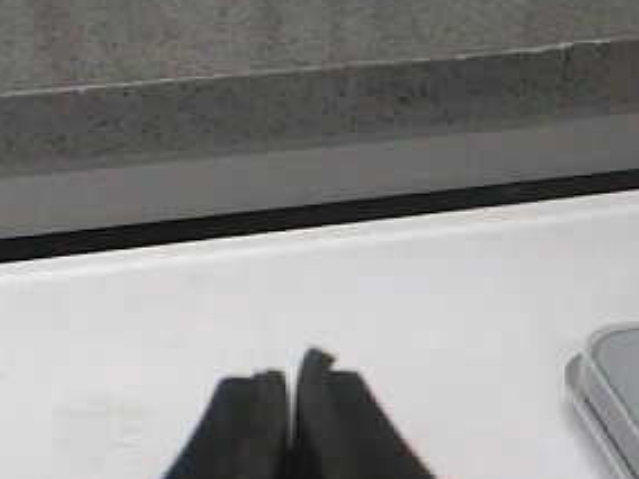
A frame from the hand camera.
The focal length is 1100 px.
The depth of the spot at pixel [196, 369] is 0.496 m.
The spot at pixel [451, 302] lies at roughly 0.542 m from the camera.
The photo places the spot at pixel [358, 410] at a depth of 0.110 m.
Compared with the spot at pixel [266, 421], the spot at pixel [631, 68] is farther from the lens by 0.471 m.
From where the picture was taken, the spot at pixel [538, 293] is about 0.548 m away.
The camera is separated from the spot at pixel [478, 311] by 0.535 m.
